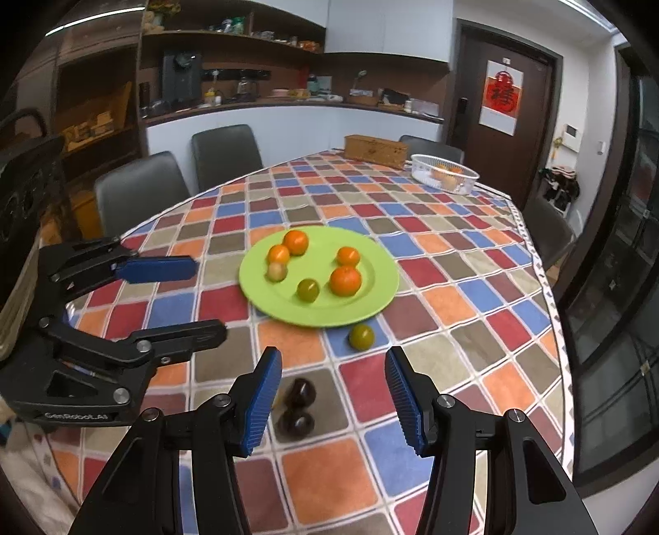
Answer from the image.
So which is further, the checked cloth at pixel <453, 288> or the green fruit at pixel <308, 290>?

checked cloth

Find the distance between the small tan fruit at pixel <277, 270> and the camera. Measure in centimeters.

32.4

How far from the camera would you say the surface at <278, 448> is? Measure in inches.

7.1

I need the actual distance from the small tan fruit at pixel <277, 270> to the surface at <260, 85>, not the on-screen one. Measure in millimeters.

1969

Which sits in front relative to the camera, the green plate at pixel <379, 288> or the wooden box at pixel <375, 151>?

green plate

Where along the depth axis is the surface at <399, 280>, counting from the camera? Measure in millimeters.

367

